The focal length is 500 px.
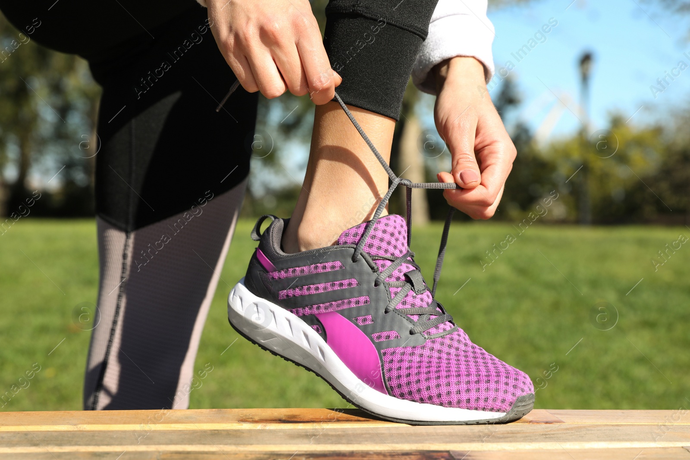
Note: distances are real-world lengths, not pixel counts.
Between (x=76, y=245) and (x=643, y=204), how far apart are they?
55.6 feet

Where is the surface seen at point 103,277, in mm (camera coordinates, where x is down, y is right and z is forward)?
(110, -560, 1167)

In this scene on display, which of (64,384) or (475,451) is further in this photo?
(64,384)

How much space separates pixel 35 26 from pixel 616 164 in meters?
20.7

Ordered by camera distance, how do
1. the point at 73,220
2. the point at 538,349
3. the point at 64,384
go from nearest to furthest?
the point at 64,384 < the point at 538,349 < the point at 73,220

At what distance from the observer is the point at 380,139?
3.18 ft

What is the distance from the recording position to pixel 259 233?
1171mm

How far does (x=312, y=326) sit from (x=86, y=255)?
5.31 m

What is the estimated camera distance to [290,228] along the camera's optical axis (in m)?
1.11

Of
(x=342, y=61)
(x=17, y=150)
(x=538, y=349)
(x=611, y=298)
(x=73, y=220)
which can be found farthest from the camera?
(x=17, y=150)

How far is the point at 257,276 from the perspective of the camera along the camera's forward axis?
1080mm

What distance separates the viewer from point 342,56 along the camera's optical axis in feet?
3.06

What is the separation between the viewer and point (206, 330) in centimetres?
331

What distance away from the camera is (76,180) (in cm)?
2055

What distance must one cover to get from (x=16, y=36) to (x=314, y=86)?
41.6ft

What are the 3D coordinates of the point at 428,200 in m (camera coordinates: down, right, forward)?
(-0.98, 2.74, 16.61)

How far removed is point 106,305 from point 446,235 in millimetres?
774

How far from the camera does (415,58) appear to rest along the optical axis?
1003 millimetres

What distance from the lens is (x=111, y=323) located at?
112 cm

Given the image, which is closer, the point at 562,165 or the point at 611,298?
the point at 611,298

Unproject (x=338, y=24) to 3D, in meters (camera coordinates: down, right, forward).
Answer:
(-0.38, -0.01, 0.94)

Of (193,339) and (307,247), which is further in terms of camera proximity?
(193,339)

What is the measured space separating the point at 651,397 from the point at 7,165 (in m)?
18.1
